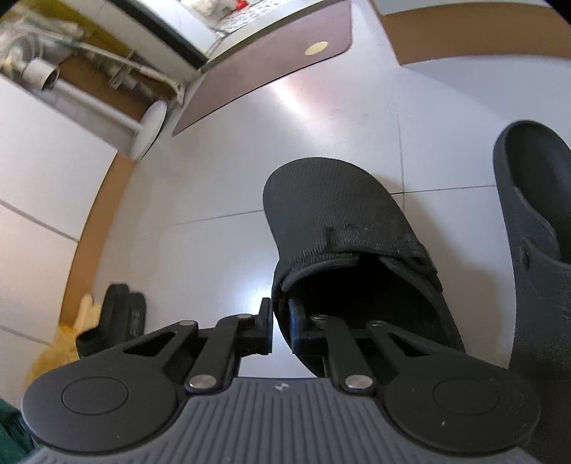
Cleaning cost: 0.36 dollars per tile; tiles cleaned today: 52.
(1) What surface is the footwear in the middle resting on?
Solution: A pale, shiny tiled floor.
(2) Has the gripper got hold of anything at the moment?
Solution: Its fingers are at the opening of a dark slipper, but I can't tell whether they are gripping it.
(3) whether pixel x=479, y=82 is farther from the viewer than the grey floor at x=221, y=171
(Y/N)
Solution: N
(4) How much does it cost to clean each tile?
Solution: It costs 0.36 dollars per tile.
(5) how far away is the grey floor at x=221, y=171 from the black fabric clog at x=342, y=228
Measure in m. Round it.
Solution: 0.36 metres or so.
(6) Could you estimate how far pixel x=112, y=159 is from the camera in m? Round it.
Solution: 0.78 metres or so.
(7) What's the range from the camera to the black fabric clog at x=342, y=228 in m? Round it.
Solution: Depth: 0.14 metres.
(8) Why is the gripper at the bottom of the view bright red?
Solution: The gripper isn't red; it's black.
